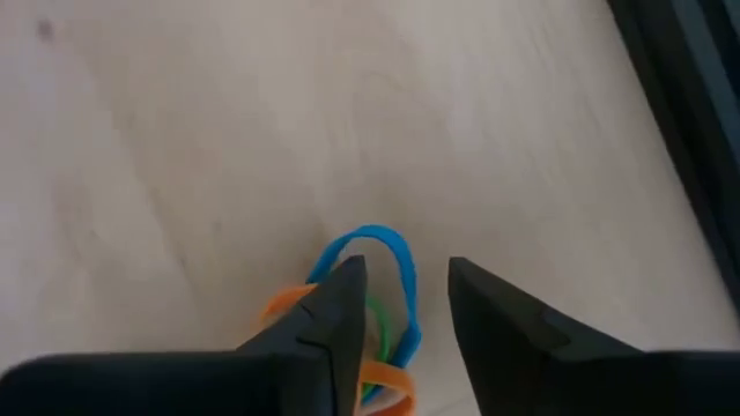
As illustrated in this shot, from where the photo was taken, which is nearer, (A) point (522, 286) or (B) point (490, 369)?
(B) point (490, 369)

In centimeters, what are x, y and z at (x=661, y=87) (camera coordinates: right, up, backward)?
(9.0, 3.8, -11.5)

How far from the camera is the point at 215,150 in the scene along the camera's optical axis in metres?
0.118

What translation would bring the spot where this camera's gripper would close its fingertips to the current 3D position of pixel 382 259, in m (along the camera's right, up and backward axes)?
(-0.007, 0.003, -0.010)

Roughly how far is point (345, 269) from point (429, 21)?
0.268 feet

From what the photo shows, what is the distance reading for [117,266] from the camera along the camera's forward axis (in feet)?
0.387

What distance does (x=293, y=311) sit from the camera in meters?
0.072

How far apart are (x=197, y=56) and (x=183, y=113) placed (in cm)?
1.9

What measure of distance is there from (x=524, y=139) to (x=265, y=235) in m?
0.087

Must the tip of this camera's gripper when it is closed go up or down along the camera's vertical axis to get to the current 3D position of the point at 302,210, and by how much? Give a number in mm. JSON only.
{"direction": "up", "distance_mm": 18}

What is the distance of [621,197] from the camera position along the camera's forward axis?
4.70 inches

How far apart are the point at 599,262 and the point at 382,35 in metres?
0.100

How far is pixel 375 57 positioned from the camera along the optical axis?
0.385 feet

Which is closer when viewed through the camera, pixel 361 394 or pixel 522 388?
pixel 522 388

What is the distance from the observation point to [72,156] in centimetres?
11.7

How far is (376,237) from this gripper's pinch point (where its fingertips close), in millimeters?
15

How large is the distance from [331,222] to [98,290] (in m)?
0.077

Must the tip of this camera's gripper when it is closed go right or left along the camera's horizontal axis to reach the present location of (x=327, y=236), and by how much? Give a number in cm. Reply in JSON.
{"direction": "left", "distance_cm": 2.4}

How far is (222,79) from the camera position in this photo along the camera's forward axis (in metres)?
0.117

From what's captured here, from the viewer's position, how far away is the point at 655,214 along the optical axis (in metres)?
0.120

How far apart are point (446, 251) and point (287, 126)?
0.210 ft

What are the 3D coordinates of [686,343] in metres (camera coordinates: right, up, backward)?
(0.103, -0.044, -0.121)

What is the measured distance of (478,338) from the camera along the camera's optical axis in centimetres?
8.3

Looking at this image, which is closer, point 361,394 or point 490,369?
point 490,369

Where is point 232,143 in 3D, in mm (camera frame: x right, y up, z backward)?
(-43, 21, -118)
